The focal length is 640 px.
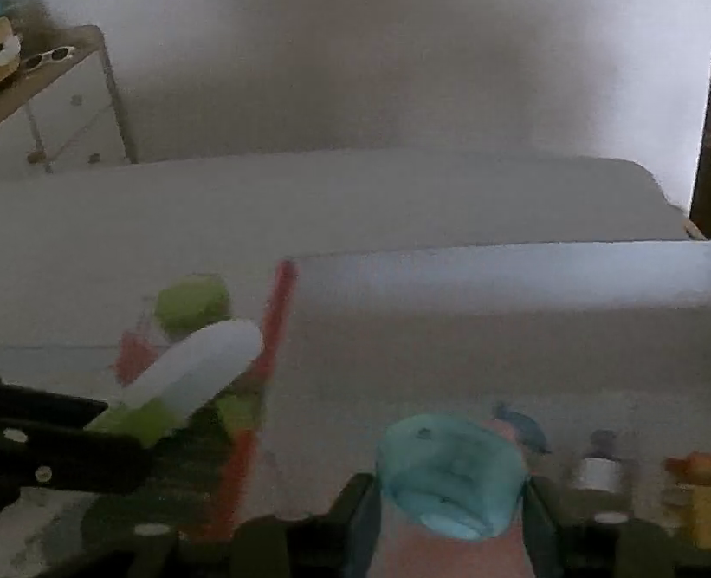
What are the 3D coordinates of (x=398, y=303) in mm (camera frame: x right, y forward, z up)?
(23, 344, -8)

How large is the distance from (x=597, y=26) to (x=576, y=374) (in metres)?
1.004

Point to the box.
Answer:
[537,284]

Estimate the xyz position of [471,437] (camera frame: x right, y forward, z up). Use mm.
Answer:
(26, 141, -33)

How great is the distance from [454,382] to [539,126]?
1.035 metres

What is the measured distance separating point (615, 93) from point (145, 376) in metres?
1.238

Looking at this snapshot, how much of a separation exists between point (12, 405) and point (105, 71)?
130.7 centimetres

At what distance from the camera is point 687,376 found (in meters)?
0.352

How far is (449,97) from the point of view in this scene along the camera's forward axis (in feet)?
4.168

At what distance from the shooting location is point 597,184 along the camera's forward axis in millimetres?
560

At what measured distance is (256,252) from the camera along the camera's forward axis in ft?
1.781

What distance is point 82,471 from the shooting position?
0.543ft

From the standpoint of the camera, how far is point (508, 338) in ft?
1.151

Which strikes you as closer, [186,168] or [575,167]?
[575,167]

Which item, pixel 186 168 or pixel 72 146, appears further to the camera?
pixel 72 146

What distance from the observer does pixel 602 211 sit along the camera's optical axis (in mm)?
527

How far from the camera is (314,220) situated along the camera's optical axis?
0.569 m

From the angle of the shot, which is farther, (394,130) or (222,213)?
(394,130)
